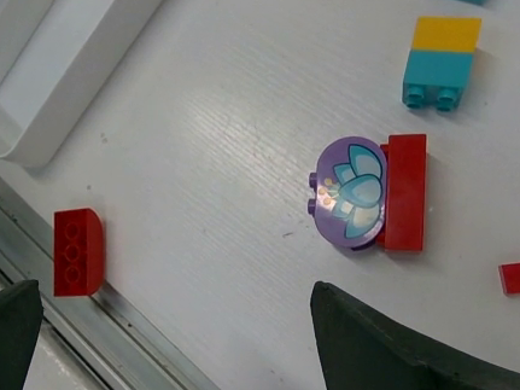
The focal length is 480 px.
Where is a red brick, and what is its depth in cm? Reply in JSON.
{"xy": [403, 191], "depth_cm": 25.3}
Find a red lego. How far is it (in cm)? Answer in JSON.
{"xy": [80, 252], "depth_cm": 34.4}
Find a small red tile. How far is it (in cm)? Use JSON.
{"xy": [519, 277], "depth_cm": 24.8}
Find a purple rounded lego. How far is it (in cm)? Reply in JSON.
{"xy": [348, 191], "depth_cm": 26.4}
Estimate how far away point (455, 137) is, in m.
0.274
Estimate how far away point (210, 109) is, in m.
0.337
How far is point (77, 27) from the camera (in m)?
0.388
